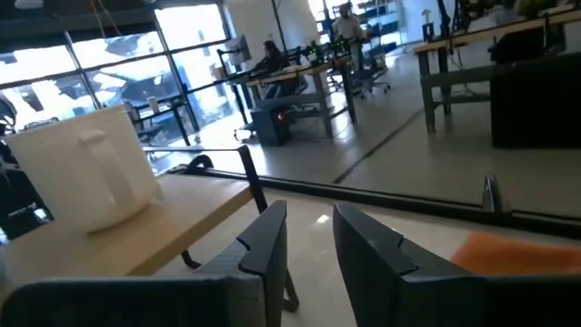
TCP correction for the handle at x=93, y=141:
Left: 13.9 cm, up: 0.2 cm.
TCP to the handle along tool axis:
8.8 cm.
